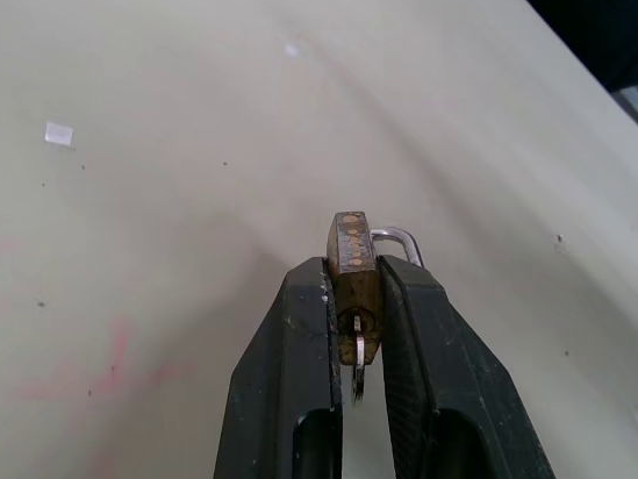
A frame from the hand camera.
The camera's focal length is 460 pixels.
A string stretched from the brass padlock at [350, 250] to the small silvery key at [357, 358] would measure 0.02 m.
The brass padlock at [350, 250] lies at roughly 0.10 m from the camera.
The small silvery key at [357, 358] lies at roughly 0.09 m from the camera.
